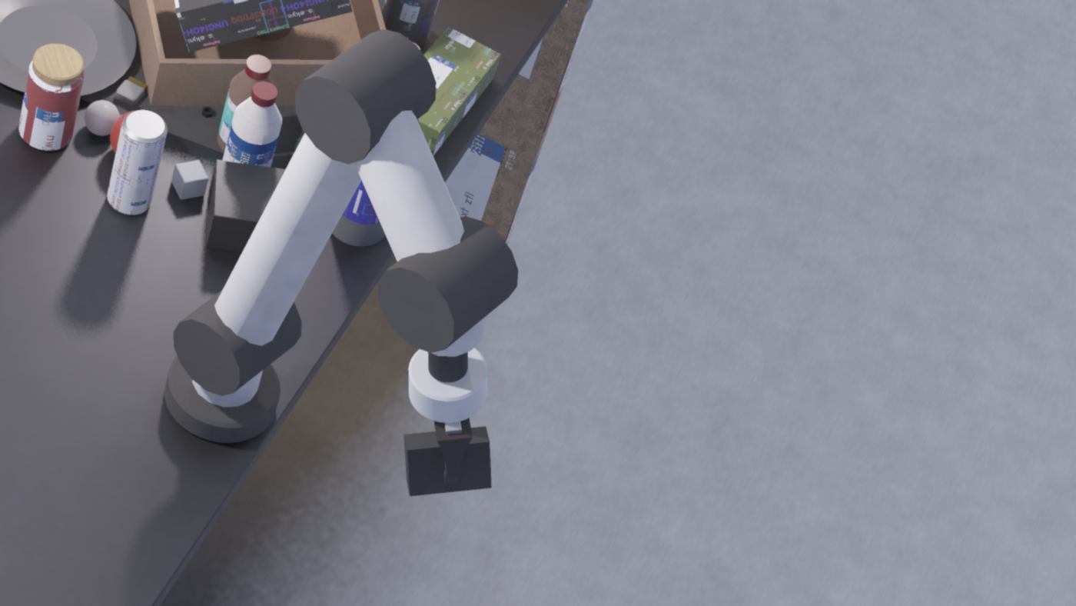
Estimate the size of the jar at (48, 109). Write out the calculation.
Real size ≈ 13.4 cm
Endpoints: (41, 149), (61, 45)
Size in the image = √((61 - 41)² + (149 - 45)²) = 106 px
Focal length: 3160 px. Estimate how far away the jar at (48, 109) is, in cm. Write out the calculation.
Distance from the camera = focal length × real size / size in the image = 3160 × 13.4 / 106 = 399.5 cm
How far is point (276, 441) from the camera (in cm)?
456.9
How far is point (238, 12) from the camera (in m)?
3.87
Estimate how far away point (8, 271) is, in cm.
368.4
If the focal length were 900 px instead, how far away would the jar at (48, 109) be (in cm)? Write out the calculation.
Distance from the camera = focal length × real size / size in the image = 900 × 13.4 / 106 = 113.8 cm
